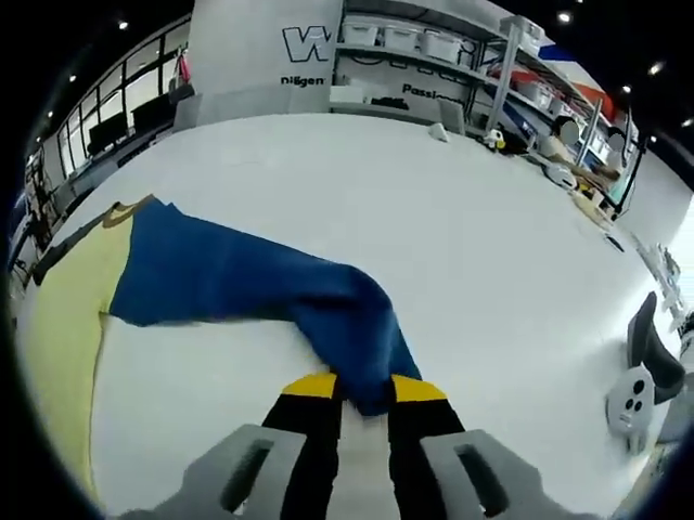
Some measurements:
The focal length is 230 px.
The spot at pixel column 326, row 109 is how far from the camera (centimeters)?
152.2
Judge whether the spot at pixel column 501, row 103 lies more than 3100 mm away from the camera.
No
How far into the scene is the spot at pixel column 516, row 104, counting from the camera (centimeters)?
174.5
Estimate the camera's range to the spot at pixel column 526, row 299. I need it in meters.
0.177
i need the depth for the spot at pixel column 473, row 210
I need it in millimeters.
280
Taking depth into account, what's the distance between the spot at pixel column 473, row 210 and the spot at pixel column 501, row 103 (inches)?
84.7
